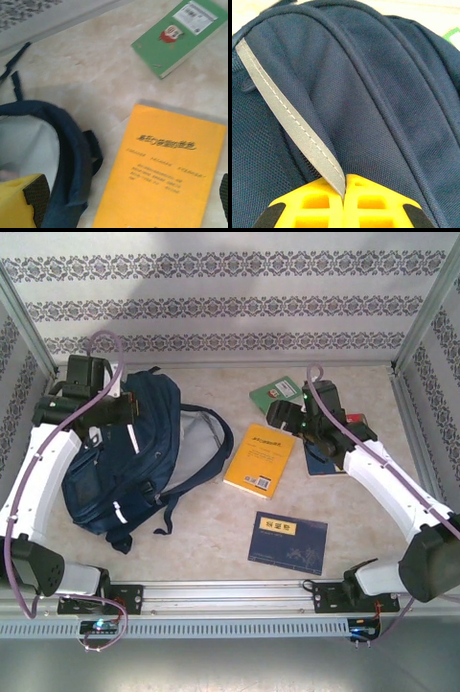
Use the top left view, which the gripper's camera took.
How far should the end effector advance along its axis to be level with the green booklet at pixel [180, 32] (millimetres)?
286 millimeters from the fingertips.
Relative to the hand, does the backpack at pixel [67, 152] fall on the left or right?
Left.
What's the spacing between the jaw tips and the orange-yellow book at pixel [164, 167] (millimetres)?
Distance is 197 millimeters.
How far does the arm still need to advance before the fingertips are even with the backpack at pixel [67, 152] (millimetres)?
143 millimeters or so.
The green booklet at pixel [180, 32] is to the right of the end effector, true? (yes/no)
Yes.
